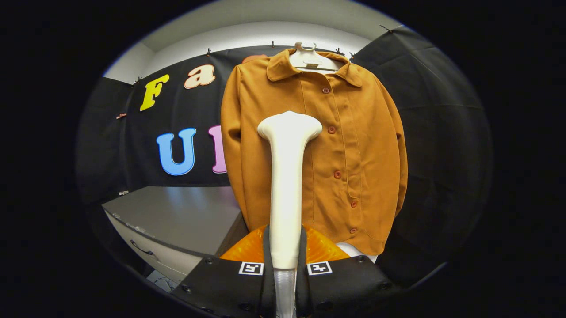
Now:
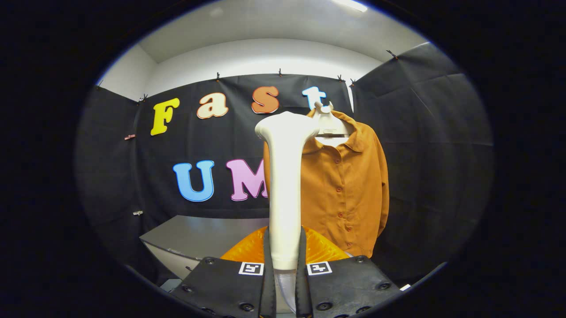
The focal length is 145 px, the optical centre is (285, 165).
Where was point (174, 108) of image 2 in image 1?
[163, 83]
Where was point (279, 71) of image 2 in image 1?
[272, 43]
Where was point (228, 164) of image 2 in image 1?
[210, 131]
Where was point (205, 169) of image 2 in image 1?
[187, 137]
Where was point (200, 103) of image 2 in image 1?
[189, 75]
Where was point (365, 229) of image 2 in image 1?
[377, 207]
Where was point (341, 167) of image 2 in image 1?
[333, 100]
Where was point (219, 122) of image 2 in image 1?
[205, 91]
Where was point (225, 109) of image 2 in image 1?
[212, 78]
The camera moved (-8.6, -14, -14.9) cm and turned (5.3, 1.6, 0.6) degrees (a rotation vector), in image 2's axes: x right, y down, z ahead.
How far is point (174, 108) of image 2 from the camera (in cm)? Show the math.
In image 1: (163, 83)
Lens distortion: too large to triangulate
Estimated depth ≈ 77.6 cm
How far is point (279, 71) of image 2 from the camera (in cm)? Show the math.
In image 1: (272, 43)
Lens distortion: too large to triangulate
Estimated depth ≈ 97.9 cm
